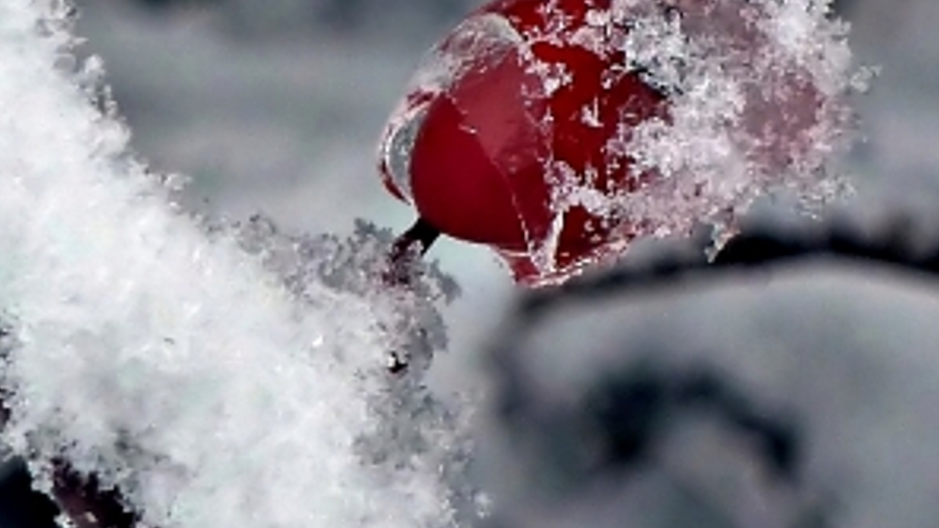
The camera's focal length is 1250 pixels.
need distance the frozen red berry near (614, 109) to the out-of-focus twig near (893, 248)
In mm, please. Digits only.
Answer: 29
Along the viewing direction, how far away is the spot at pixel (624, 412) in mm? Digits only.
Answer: 66
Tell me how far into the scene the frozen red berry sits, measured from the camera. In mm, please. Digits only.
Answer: 45
